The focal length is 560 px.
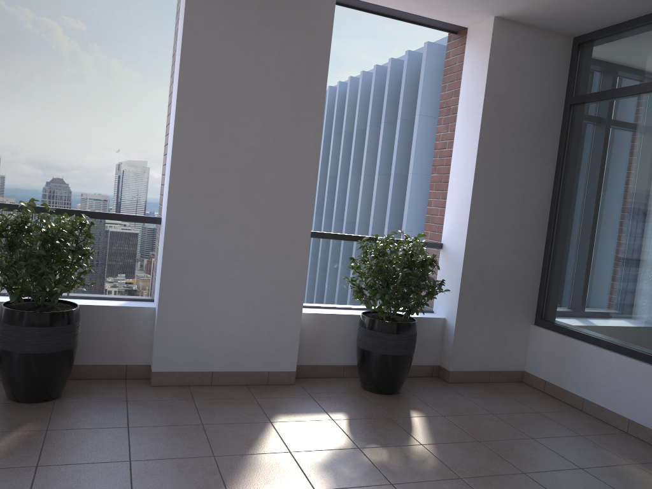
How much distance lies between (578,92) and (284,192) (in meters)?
2.57

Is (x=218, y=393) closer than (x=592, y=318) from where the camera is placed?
Yes

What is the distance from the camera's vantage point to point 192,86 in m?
3.63

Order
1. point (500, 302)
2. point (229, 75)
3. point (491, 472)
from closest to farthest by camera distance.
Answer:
point (491, 472)
point (229, 75)
point (500, 302)

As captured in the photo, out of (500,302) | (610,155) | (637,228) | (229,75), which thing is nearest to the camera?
(229,75)

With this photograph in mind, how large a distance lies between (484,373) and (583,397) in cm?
77

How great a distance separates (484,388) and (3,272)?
348cm

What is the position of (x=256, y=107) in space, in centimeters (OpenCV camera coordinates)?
(-47, -92, 378)

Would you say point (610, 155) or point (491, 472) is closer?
point (491, 472)

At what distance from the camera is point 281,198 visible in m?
3.91

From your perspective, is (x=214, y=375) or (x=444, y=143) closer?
(x=214, y=375)

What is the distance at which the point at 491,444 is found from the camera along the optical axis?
3391 mm

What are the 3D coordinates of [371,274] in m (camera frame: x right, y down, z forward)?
(0.32, 0.21, 3.98)

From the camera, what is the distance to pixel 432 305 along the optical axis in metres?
4.83

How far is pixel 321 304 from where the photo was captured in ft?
14.7

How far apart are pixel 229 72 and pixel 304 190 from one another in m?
0.92

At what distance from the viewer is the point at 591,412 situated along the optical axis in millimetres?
4131

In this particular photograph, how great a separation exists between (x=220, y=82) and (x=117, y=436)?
7.30 ft

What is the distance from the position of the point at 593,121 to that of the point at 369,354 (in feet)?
8.27

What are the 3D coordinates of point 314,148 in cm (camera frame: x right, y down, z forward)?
(-8, -67, 396)

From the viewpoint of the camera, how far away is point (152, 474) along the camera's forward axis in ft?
8.50

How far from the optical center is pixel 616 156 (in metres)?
4.17

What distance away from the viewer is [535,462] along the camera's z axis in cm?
319
